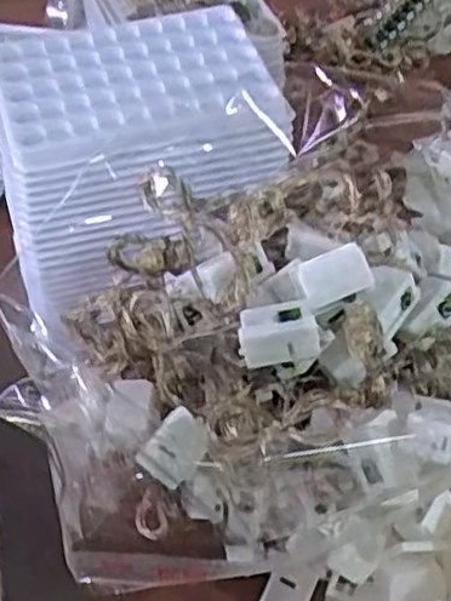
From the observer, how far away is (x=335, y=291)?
0.921 feet

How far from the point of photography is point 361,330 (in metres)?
0.286

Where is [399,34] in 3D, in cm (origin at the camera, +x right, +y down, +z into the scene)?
(13.1, -19.7, 61.5)

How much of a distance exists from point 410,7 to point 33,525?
464mm

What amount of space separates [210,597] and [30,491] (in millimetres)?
105

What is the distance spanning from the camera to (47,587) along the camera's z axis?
1.125 feet

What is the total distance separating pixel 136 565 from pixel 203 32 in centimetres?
26.3

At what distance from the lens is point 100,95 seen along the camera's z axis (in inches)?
14.64

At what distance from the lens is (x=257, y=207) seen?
1.013 feet

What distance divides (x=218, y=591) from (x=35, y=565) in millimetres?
86

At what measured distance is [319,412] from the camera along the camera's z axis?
295 millimetres

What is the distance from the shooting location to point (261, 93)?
364 millimetres

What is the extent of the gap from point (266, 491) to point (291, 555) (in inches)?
1.99

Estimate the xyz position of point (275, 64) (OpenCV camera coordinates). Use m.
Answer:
(0.030, -0.139, 0.486)

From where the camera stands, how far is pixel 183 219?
0.323 meters

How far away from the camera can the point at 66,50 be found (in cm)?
40.2

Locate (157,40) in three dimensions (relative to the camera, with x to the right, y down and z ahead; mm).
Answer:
(-34, -126, 405)

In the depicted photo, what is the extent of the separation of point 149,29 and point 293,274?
0.186 metres
